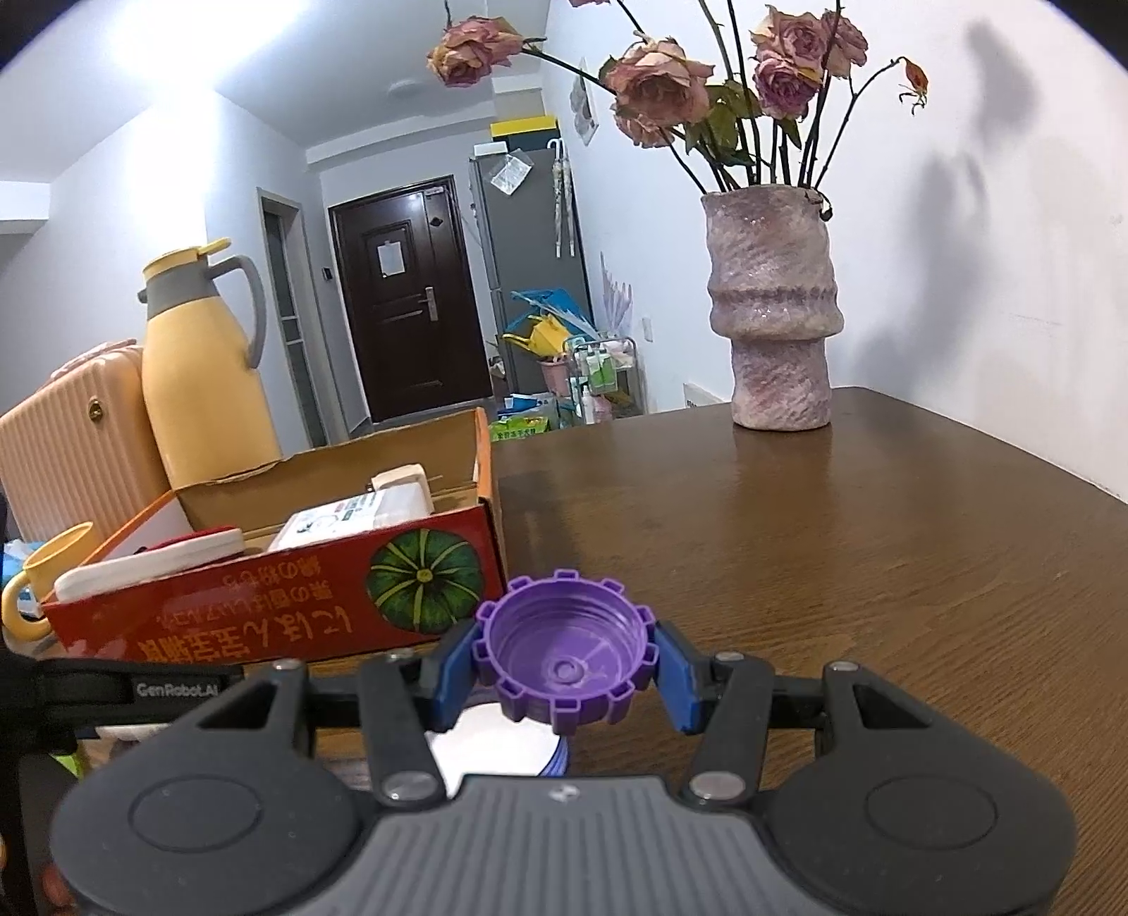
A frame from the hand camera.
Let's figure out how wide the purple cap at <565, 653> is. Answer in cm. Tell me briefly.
Looks like 4.3 cm.
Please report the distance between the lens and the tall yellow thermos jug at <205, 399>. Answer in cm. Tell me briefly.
Around 43.8 cm.
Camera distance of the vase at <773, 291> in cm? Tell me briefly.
About 42.2 cm from the camera.
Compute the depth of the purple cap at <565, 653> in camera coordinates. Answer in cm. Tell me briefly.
It's about 13.9 cm away.
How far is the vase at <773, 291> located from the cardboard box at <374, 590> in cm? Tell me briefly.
Estimated: 41.0 cm.
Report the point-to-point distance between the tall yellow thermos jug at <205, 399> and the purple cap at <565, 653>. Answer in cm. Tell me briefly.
Somewhere around 50.0 cm.
